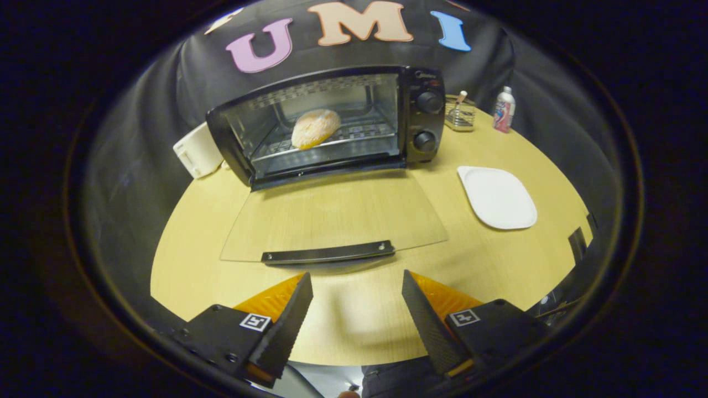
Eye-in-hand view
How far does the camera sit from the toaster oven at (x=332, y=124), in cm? 23.1 cm.
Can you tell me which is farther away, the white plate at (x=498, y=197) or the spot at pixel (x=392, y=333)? The white plate at (x=498, y=197).
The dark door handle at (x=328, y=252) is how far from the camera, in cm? 17.8 cm.
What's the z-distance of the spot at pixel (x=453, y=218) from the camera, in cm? 22.1 cm.
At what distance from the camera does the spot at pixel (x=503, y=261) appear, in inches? 6.5 in.
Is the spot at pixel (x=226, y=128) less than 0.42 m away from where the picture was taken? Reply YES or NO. YES.
